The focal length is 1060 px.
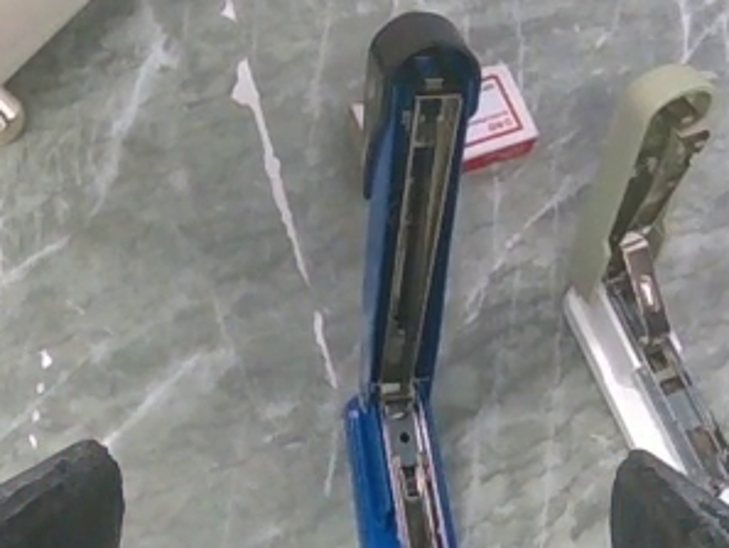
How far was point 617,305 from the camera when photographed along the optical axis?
1.293 feet

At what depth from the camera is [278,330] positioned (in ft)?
1.336

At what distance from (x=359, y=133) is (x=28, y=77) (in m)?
0.134

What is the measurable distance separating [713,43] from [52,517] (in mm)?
430

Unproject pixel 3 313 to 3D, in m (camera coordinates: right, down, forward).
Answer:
(-0.133, 0.015, 0.397)

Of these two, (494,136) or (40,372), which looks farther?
(494,136)

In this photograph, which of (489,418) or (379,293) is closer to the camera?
(379,293)

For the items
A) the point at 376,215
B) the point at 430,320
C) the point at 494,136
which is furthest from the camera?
the point at 494,136

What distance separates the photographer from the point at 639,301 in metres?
0.386

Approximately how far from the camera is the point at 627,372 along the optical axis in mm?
400

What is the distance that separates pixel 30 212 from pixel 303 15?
141 mm

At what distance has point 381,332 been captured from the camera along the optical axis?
0.350m

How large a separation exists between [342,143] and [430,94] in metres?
0.156

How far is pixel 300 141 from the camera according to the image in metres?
0.438

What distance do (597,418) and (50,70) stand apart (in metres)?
0.258

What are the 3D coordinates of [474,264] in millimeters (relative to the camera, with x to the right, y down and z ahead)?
(45, -3, 427)

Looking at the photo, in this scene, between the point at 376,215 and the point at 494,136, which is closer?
the point at 376,215

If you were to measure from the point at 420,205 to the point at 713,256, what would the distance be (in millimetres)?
184

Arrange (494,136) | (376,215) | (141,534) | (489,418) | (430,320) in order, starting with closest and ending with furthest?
(376,215)
(430,320)
(141,534)
(489,418)
(494,136)

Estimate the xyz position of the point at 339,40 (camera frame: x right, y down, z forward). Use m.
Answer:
(-0.010, -0.098, 0.457)

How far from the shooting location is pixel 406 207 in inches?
12.29

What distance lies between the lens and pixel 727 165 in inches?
18.06

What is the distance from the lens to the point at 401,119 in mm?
292
